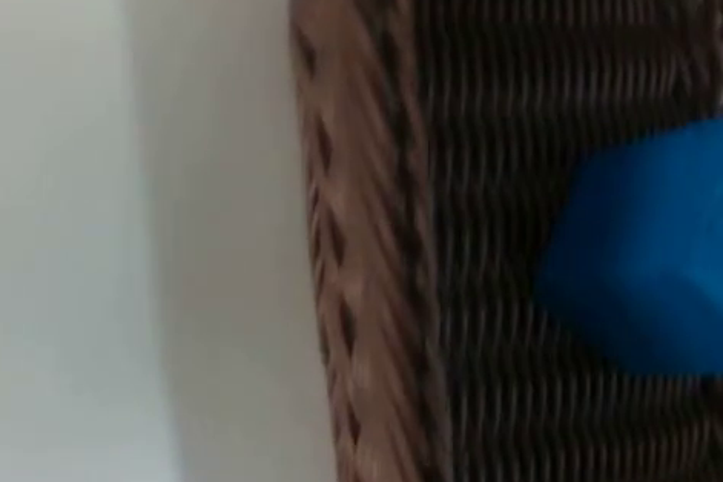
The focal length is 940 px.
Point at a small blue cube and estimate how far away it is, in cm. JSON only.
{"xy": [633, 266], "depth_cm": 23.5}
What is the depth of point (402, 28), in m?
0.192
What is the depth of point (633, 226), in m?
0.239
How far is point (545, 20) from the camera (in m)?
0.286
